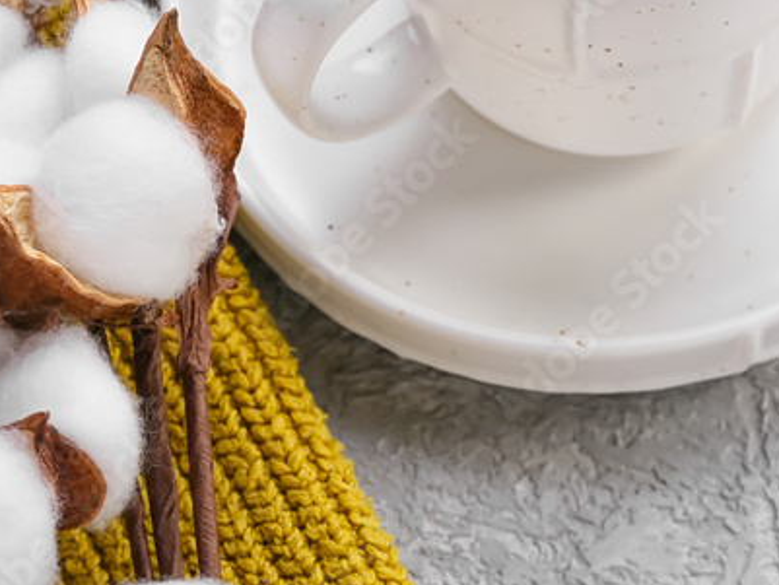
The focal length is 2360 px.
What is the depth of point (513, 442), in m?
0.42
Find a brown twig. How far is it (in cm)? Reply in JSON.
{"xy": [199, 385], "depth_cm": 36.2}
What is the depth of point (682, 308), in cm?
40.6
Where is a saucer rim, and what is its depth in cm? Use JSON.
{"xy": [620, 350], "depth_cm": 40.0}
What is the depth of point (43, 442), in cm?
33.0
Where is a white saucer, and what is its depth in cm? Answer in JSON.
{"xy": [609, 222], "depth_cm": 41.5}
